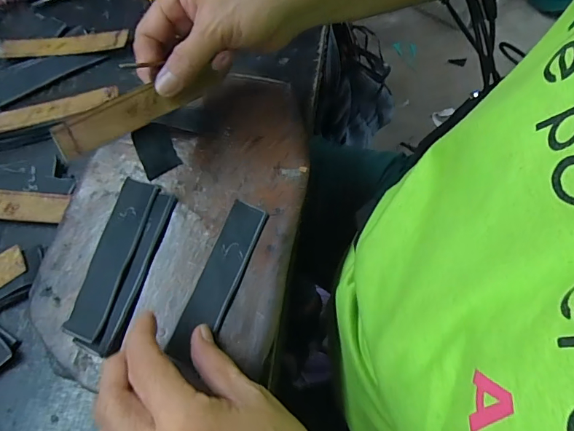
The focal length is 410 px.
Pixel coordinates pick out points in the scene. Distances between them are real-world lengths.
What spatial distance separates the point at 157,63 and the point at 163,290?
15.8cm

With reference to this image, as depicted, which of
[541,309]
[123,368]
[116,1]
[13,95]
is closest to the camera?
[541,309]

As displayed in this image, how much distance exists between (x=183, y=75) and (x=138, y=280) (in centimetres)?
14.4

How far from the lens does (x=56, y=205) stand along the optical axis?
32.1 centimetres

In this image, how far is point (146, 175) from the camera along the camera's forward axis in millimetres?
323

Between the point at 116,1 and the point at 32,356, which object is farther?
the point at 116,1

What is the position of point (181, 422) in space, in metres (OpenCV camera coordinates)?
(-0.048, 0.094, 0.185)

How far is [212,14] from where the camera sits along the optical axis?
259mm

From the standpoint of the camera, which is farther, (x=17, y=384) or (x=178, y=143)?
(x=178, y=143)

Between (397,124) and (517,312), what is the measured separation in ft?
3.88

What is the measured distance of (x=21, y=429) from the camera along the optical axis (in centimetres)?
26.0

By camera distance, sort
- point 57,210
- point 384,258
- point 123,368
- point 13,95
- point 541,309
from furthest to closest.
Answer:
1. point 13,95
2. point 57,210
3. point 384,258
4. point 123,368
5. point 541,309

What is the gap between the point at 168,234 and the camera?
0.982 feet

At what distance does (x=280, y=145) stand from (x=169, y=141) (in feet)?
0.30

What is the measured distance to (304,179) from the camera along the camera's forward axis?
0.32 m

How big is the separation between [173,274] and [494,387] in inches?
8.05

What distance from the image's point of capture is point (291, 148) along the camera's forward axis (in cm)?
33.4

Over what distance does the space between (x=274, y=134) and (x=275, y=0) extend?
0.11m

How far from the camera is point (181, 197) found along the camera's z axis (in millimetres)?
313

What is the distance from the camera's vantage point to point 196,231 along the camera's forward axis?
30.0 centimetres

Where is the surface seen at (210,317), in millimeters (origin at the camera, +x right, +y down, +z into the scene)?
(-50, 68, 270)

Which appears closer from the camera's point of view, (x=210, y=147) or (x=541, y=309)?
(x=541, y=309)

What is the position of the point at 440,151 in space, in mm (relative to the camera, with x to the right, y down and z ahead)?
(96, -41, 257)
